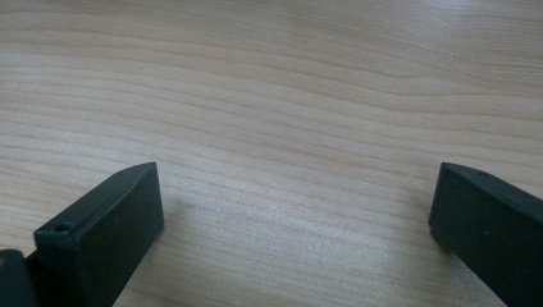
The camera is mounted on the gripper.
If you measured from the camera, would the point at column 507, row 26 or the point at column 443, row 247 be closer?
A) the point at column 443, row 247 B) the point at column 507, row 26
A) the point at column 443, row 247
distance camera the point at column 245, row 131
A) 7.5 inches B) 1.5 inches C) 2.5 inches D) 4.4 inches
D) 4.4 inches
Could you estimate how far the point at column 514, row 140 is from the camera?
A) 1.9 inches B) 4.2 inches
B) 4.2 inches
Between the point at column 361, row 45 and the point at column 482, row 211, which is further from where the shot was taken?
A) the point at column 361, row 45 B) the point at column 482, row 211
A) the point at column 361, row 45
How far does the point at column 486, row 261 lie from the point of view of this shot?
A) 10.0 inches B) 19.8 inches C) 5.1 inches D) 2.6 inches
D) 2.6 inches
